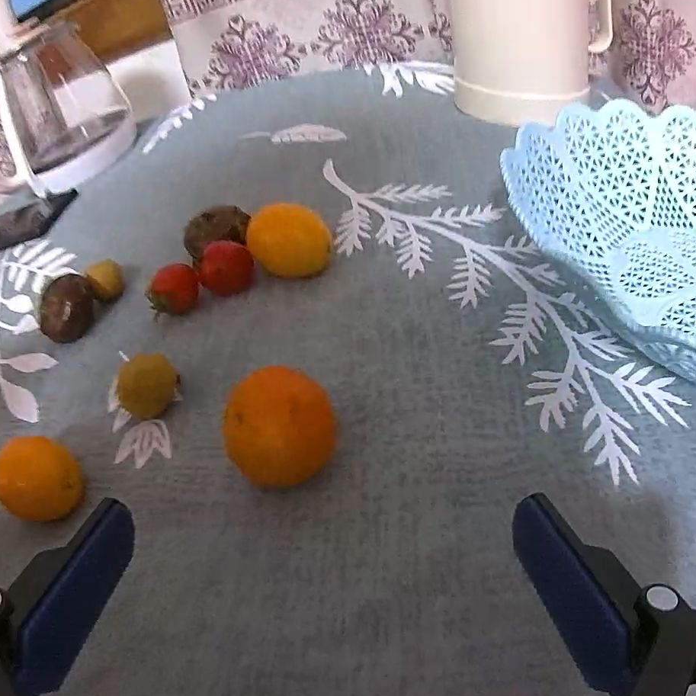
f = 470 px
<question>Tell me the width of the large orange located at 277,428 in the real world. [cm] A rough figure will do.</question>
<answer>4 centimeters</answer>
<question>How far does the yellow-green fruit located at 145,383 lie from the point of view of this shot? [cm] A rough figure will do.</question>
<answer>18 centimeters</answer>
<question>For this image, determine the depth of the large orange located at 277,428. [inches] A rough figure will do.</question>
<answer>6 inches</answer>
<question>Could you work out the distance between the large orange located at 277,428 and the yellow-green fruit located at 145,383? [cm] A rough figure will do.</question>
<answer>7 centimeters</answer>
